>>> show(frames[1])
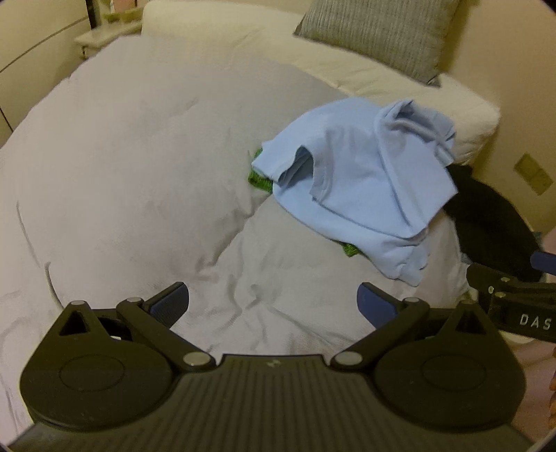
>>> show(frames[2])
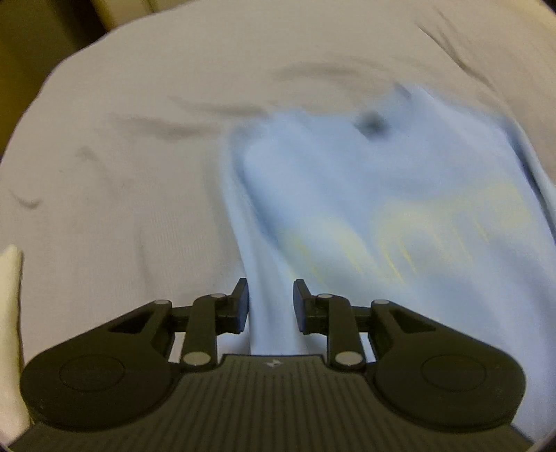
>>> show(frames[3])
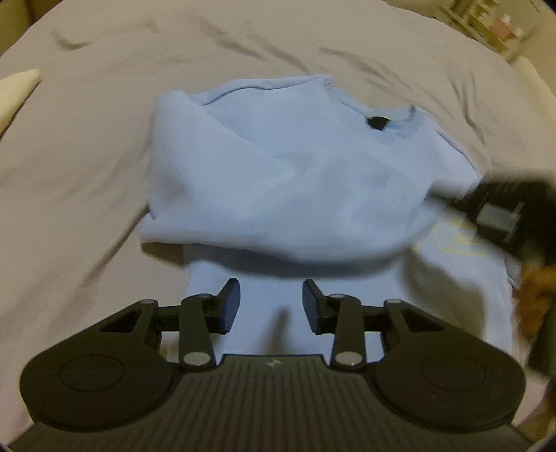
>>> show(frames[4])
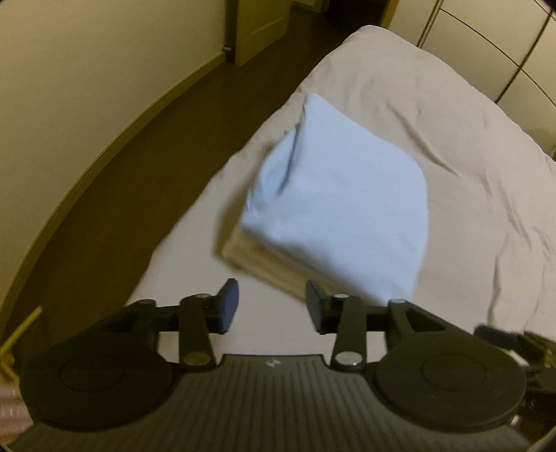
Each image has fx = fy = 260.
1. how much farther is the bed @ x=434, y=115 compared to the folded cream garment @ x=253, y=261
By about 24.5 centimeters.
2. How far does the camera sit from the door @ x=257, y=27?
Roughly 140.2 centimeters.
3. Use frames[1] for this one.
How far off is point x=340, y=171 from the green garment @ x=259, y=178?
It comes to 15.9 centimeters.
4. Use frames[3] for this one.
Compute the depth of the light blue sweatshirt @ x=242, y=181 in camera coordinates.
I'd say 22.0 centimeters.
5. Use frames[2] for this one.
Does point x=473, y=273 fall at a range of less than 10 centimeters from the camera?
no
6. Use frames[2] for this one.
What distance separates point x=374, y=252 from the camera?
The depth is 22.0 centimeters.
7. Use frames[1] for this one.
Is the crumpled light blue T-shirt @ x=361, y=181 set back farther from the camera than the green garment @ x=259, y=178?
no
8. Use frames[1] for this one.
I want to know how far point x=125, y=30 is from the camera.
Around 84.6 centimeters.
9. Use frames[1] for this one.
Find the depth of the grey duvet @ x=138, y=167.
Close to 45.5 centimeters.
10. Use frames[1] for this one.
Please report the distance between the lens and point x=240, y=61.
Point x=240, y=61 sits about 61.0 centimeters away.
